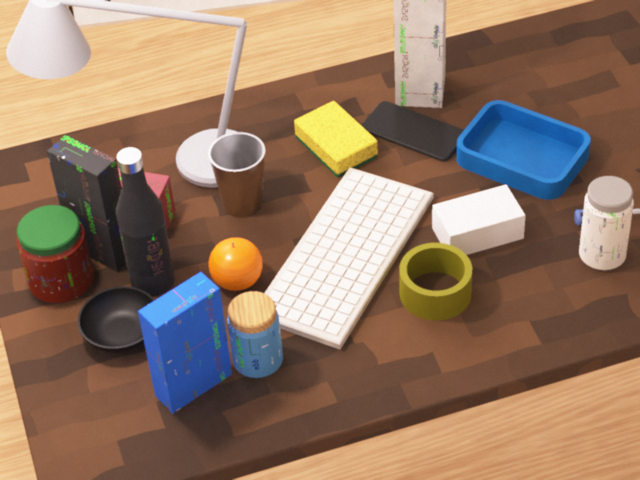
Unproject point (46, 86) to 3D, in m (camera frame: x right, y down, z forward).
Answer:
(-0.649, -0.363, 3.602)

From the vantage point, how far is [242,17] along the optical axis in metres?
3.749

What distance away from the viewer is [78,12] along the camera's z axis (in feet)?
12.393

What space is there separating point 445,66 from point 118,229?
589mm

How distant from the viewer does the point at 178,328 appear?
180.9cm

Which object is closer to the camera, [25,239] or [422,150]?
[25,239]

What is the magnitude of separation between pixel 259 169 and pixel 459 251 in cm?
29.7

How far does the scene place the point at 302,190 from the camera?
2.163 meters

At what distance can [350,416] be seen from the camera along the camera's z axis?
188.4cm

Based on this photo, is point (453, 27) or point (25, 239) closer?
point (25, 239)

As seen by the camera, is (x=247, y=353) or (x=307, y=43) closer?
(x=247, y=353)

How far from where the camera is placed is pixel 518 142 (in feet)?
7.235

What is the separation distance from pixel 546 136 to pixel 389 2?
1620 mm

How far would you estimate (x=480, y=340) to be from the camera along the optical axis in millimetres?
1958

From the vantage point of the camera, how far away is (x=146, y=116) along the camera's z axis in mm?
2289

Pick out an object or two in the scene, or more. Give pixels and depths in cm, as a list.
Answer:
- sponge (336,138): 218.4 cm
- box (90,196): 198.1 cm

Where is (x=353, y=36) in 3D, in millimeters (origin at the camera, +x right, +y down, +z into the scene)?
(80, -492, 3677)

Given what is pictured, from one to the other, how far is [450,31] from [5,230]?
5.841ft
